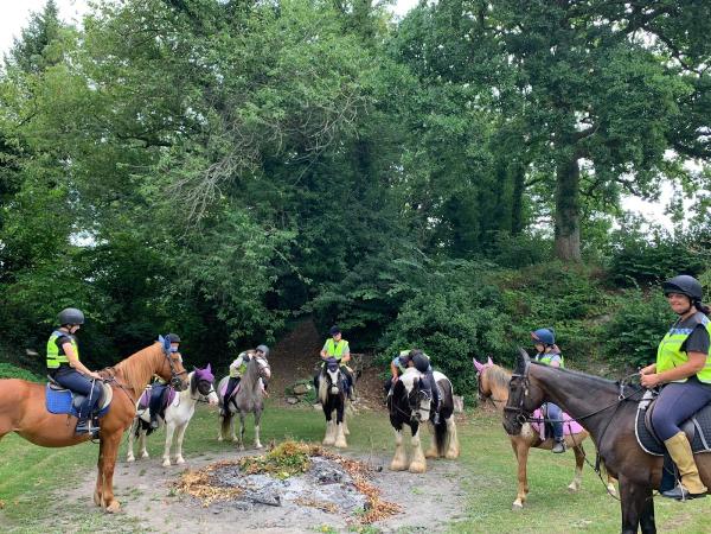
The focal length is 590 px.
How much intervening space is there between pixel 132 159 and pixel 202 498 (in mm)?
15976

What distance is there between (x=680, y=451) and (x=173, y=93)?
1788cm

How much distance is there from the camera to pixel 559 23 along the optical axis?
21078 mm

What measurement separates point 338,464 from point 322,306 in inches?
430

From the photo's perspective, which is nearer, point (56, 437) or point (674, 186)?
point (56, 437)

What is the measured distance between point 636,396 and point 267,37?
15.9m

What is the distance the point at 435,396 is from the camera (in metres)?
11.1

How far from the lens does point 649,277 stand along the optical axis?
22.0 m

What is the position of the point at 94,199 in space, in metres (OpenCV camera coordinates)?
(-9.54, -2.44, 21.38)

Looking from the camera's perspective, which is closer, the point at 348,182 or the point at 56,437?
the point at 56,437

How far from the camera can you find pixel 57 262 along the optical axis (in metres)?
20.1

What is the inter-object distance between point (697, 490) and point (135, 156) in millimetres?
20307

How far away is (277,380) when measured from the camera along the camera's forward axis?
72.0 ft

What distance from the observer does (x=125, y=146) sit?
65.5 ft

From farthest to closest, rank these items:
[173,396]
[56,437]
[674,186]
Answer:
[674,186], [173,396], [56,437]

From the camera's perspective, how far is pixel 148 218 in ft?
61.0

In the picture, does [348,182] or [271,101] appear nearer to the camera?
[271,101]

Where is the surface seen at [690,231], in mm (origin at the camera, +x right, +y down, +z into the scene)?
(12494, -1305, 21859)

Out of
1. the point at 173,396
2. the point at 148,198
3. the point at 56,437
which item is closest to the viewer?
the point at 56,437

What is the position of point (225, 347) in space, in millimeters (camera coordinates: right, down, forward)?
(-5258, 3241, 23734)

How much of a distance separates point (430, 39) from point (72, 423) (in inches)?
679

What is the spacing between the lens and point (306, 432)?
15.0m

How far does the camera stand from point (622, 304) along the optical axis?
1920cm
